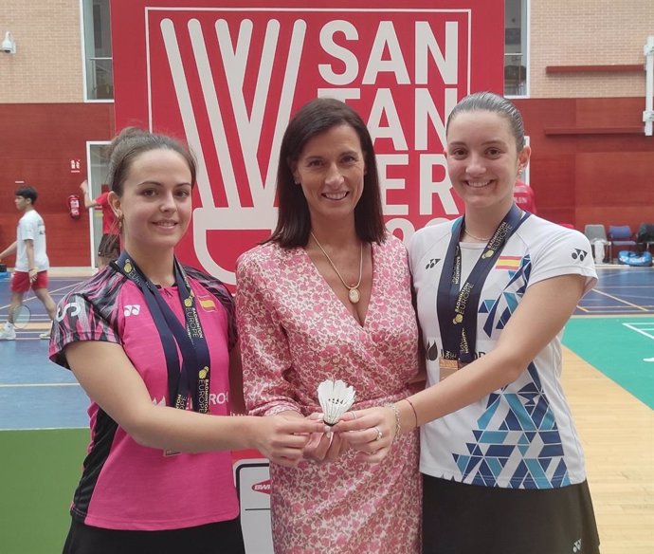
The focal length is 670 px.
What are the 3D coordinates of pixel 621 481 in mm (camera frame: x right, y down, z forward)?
(1620, 1124, 3688)

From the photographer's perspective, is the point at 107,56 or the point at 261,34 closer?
the point at 261,34

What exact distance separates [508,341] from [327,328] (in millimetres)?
400

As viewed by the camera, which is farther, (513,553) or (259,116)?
(259,116)

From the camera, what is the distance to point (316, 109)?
1.57 m

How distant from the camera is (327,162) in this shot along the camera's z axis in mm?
1580

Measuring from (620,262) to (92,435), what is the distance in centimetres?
1465

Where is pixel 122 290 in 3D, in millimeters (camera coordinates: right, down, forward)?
(-453, 30, 1484)

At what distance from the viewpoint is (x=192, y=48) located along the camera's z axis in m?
2.47

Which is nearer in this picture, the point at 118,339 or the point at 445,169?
the point at 118,339

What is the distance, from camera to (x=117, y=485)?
1.47 metres

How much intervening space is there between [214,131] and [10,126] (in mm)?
13608

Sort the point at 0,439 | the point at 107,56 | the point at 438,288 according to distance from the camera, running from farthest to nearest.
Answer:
the point at 107,56 > the point at 0,439 > the point at 438,288

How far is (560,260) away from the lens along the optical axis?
1485 millimetres

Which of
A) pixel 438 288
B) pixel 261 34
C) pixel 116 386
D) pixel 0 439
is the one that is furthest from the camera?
pixel 0 439

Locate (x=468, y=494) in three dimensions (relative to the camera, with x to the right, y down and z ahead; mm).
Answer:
(332, 510, 1570)

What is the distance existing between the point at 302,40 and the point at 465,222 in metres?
1.17

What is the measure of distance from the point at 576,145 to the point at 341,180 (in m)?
14.6

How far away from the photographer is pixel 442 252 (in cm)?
169

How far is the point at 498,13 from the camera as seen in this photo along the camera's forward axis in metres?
2.54

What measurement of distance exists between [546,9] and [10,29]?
11.4m

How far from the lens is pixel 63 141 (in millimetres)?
14297

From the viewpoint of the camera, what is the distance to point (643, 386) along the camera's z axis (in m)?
5.55
